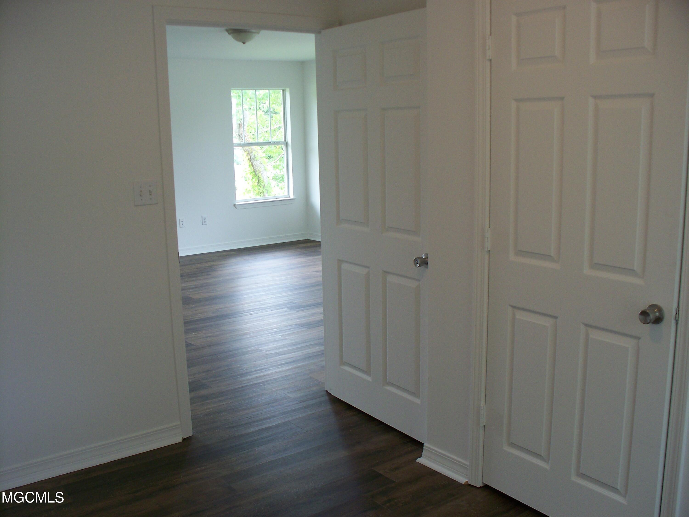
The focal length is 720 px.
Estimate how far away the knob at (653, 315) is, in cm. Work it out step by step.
Opposite edges: (638, 314), (664, 314)
Actual span ≈ 8.2 cm
Apparent span = 664 − 638 = 26 px
Distance = focal length × actual span / apparent span = 720 × 8.2 / 26 = 227.1 cm
